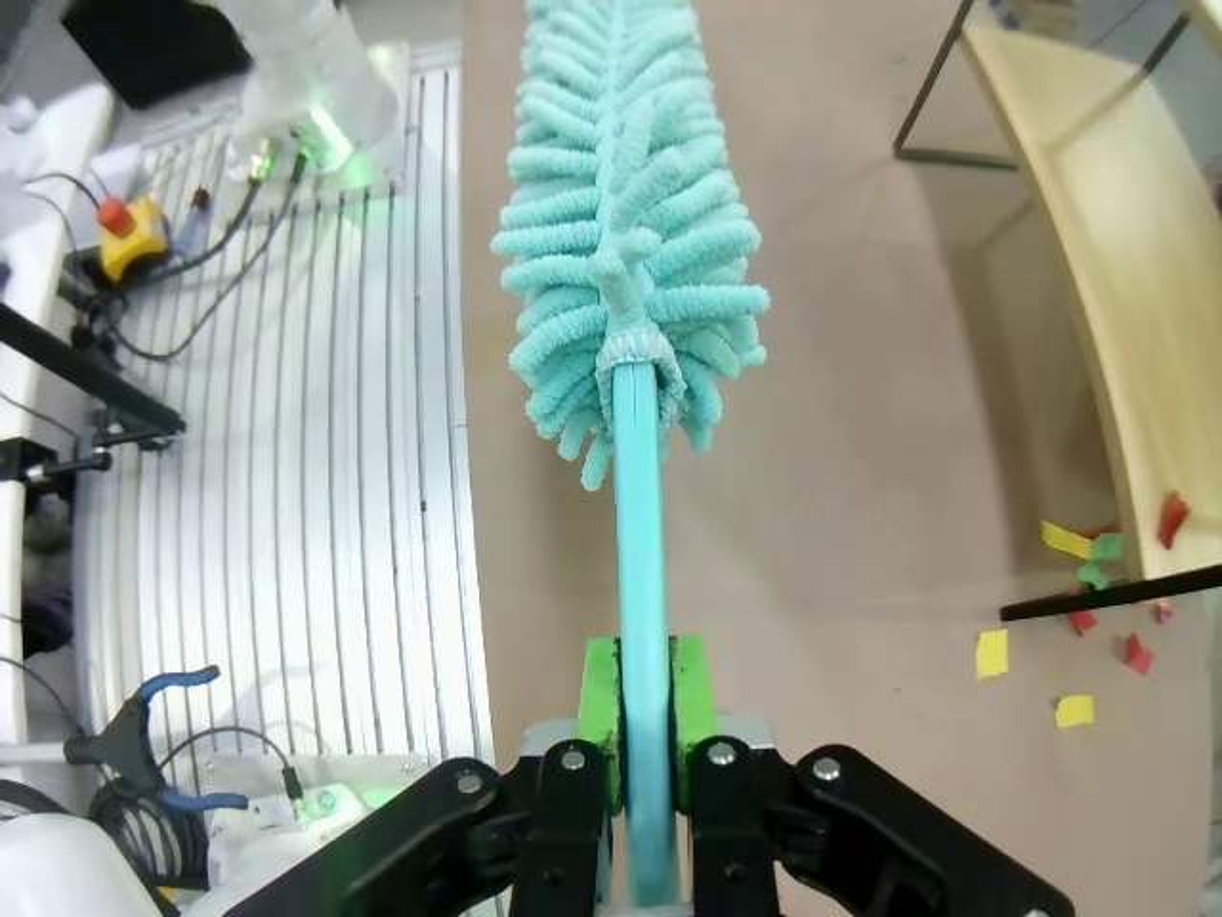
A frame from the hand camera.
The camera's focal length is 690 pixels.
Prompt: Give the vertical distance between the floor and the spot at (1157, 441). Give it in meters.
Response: 0.159 meters.

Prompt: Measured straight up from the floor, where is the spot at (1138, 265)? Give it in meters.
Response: 0.159 meters.

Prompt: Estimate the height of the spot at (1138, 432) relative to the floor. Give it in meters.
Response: 0.160 meters.

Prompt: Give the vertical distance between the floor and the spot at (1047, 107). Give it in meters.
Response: 0.160 meters.

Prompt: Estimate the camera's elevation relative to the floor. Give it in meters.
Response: 0.457 meters.

